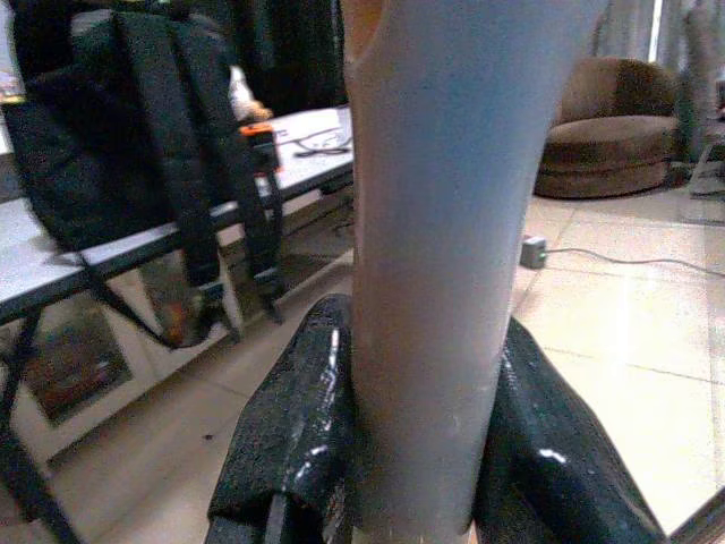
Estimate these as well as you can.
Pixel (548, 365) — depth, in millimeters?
I'd say 74mm.
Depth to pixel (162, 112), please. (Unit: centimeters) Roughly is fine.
It's about 47cm away.
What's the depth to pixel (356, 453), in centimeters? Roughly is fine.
6cm, roughly.
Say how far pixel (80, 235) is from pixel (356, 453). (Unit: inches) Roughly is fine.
Around 23in.
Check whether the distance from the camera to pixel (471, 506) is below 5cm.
no
